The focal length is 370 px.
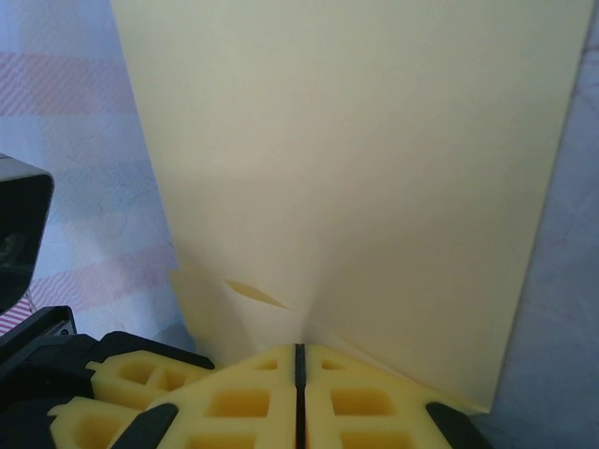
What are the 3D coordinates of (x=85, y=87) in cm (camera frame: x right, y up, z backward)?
(-9.7, 6.4, -16.8)

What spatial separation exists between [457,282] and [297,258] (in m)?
0.04

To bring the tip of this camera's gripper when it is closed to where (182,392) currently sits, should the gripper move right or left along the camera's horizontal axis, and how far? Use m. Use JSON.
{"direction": "left", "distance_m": 0.022}

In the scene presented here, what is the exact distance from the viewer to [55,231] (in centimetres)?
29.7

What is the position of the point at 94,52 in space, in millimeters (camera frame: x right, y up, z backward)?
(-83, 72, -151)

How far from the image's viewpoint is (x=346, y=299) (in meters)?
0.08

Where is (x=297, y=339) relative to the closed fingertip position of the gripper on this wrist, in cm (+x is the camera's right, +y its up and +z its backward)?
(-0.1, 0.5, -0.4)

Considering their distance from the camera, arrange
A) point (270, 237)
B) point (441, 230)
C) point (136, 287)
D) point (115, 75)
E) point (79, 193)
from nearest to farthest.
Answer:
point (441, 230) < point (270, 237) < point (115, 75) < point (136, 287) < point (79, 193)

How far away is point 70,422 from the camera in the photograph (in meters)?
0.09

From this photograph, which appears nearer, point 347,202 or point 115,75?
point 347,202

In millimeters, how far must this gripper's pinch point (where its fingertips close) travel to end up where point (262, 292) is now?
22

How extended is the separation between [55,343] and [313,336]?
87 mm

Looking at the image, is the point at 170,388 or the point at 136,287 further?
the point at 136,287

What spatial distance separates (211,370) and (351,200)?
0.09 metres

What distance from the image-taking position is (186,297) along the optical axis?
13.9cm

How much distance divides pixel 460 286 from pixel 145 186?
124 mm

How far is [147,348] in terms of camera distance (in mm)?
126

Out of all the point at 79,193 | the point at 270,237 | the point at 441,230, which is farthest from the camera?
the point at 79,193

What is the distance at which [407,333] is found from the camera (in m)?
0.07

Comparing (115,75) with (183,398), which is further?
(115,75)

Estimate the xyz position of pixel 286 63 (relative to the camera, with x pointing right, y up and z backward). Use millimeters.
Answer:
(-2, 34, -76)

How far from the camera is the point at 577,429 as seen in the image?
0.05 m

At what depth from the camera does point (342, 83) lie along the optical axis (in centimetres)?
6.8

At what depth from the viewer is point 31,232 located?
0.335 ft

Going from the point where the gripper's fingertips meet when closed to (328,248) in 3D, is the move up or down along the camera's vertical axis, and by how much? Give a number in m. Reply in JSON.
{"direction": "up", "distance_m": 0.030}

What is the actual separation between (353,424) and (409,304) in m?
0.02

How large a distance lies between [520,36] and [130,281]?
0.612ft
